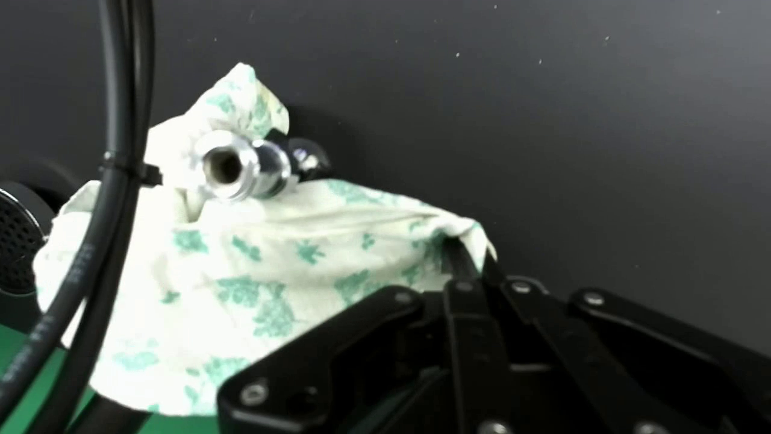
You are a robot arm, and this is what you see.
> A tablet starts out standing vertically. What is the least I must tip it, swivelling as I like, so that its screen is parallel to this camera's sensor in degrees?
67
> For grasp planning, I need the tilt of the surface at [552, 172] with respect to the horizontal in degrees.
0
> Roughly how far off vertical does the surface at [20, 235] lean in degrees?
86
